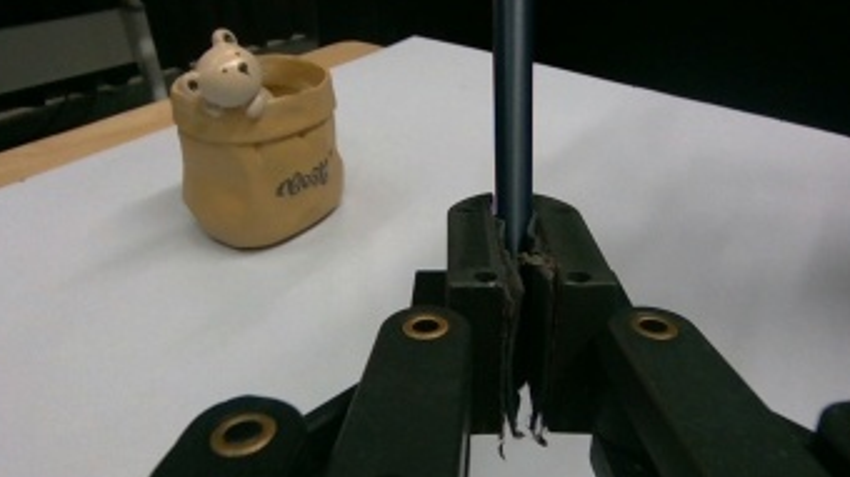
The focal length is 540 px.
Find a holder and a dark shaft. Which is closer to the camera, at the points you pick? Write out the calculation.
Holder: pixel (258, 151), depth ≈ 25.5 cm
Dark shaft: pixel (511, 76), depth ≈ 8.7 cm
Comparison: 8.7 < 25.5
Closer to the camera: dark shaft
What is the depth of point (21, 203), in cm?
31.1
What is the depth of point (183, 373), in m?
0.22
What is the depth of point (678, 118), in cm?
45.0
